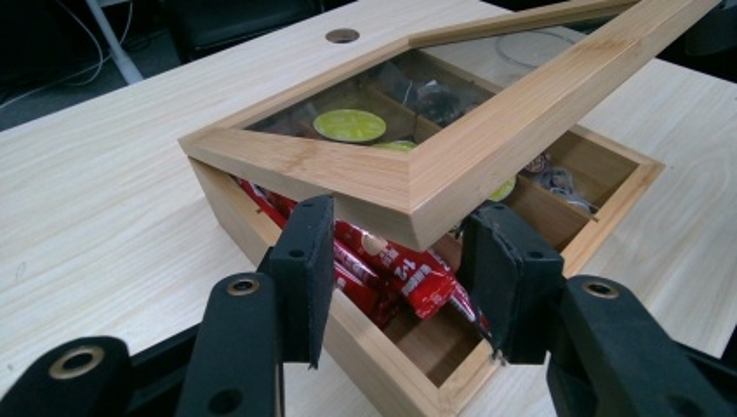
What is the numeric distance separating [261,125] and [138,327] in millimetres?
162

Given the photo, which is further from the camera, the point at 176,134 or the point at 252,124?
the point at 176,134

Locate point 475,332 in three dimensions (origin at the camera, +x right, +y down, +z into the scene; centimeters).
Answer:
(6.9, 8.0, 24.3)

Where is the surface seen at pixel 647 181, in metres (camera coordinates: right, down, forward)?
(0.176, -0.017, 0.236)

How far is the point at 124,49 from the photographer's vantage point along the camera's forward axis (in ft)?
6.033

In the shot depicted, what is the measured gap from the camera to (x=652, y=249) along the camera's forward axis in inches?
11.45

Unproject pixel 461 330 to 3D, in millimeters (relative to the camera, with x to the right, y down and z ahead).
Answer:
(60, 79, 244)

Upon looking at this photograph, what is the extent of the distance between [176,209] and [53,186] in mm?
129

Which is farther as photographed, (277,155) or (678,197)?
(678,197)

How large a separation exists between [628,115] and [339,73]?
1.039 ft

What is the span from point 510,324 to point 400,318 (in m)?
0.182

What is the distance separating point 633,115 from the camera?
0.403m

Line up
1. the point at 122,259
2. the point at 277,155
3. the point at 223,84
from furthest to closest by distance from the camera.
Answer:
the point at 223,84 → the point at 122,259 → the point at 277,155

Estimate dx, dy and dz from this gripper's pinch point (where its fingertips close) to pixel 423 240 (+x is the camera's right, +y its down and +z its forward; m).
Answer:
(0.003, 0.000, -0.024)

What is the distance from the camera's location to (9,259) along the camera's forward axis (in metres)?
0.293

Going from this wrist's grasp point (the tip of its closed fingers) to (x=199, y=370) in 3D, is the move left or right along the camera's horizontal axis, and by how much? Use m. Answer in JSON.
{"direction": "left", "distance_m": 0.032}

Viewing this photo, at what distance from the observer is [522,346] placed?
2.94 inches

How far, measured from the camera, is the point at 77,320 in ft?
0.847

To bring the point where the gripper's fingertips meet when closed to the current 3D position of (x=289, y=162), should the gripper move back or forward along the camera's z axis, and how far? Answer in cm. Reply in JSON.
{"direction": "forward", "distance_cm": 4.7}

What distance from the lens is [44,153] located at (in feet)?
1.240

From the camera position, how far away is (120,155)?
375 millimetres

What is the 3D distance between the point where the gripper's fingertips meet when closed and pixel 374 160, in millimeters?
24

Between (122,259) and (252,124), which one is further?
(122,259)

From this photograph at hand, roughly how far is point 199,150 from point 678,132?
45.0 cm

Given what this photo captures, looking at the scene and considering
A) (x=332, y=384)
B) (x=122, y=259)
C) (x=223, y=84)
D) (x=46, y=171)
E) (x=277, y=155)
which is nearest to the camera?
(x=277, y=155)

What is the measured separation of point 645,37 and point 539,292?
142mm

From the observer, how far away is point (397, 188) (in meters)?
0.095
